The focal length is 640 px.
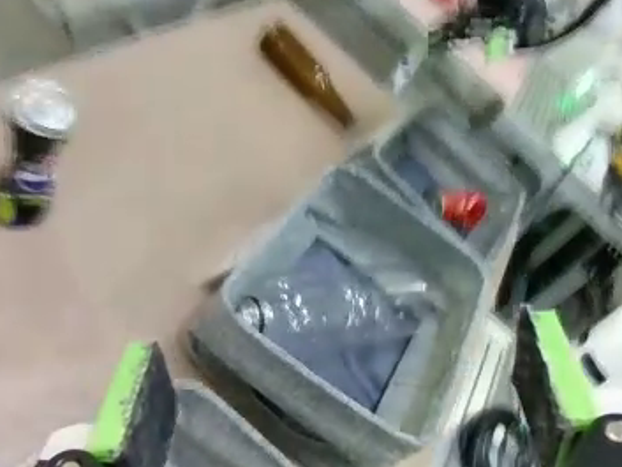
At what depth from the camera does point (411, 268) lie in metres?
0.74

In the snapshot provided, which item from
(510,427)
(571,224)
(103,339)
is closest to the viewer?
(103,339)

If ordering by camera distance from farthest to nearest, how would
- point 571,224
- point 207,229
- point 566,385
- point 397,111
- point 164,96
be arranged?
point 571,224
point 397,111
point 164,96
point 207,229
point 566,385

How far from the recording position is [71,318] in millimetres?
513

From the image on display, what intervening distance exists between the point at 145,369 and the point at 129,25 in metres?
2.41

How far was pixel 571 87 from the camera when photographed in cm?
241.1

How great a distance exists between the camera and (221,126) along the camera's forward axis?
2.555ft

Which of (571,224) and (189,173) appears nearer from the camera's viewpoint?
(189,173)

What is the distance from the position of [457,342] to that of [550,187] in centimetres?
140.9

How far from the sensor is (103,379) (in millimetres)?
497

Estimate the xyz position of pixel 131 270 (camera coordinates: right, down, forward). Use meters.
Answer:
(-0.167, 0.036, 0.579)

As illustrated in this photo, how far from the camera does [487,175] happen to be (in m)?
1.00

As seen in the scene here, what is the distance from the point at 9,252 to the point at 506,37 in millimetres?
581

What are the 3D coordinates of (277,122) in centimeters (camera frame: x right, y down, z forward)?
(-4.6, -15.0, 85.5)

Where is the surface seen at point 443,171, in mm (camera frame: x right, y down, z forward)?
(213, -98, 1011)

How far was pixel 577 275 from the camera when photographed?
6.641 feet

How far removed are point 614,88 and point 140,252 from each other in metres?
1.65

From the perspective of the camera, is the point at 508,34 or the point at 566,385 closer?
the point at 566,385

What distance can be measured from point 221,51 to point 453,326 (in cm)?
49.8

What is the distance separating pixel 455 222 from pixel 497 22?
0.32 metres

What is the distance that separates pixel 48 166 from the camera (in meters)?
0.50

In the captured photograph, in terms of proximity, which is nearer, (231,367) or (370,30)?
(231,367)

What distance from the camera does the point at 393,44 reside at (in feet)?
11.11
